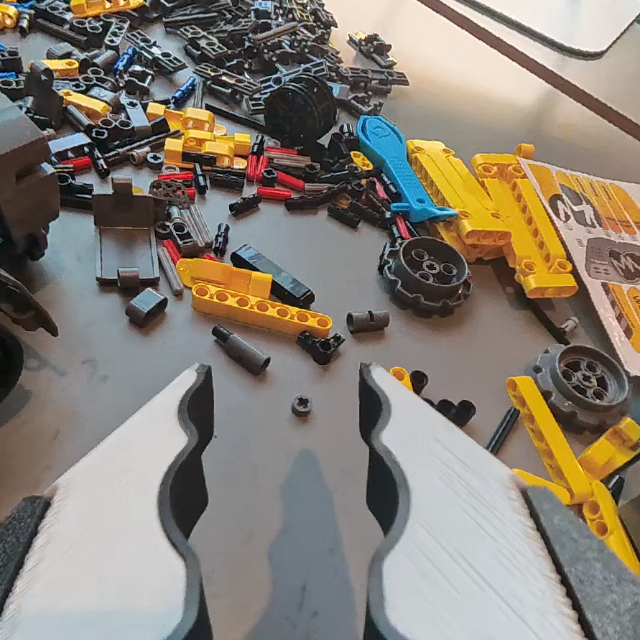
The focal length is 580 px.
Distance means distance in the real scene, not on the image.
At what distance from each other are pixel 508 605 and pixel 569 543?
18 mm

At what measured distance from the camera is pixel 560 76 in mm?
448

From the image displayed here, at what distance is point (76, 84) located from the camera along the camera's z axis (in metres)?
0.301

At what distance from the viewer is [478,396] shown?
232 mm

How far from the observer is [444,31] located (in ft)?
1.495

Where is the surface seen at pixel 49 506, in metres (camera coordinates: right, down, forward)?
(-0.043, 0.030, 0.085)

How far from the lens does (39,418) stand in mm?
183

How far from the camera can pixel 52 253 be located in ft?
0.765

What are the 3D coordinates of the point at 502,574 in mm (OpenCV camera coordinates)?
(25, 36, 76)

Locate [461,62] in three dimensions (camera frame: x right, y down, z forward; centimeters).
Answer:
(9.2, -16.2, 42.9)

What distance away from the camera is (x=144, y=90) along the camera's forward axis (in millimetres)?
312

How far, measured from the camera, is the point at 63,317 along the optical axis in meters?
0.213

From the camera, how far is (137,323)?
0.216m
